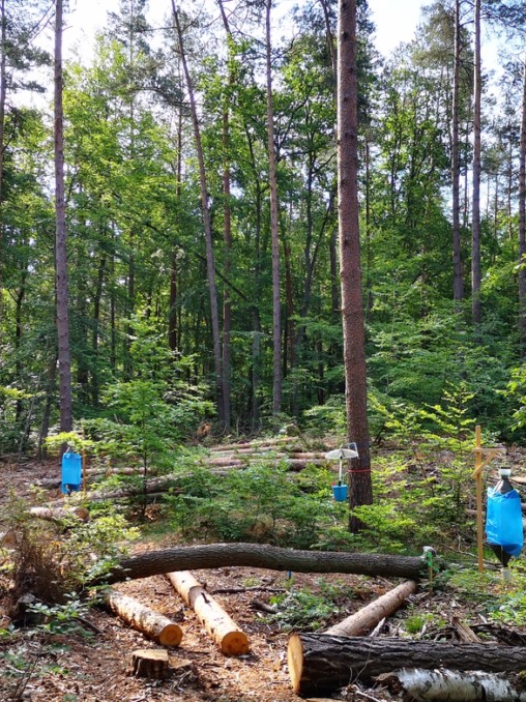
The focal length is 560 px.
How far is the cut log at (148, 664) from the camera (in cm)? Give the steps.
Edges: (131, 664), (170, 664)
Real size ~ 28.5 cm
Size in pixels = 170 - 131 = 39 px
Distance = focal length * real size / size in pixels = 560 * 28.5 / 39 = 409.2 cm
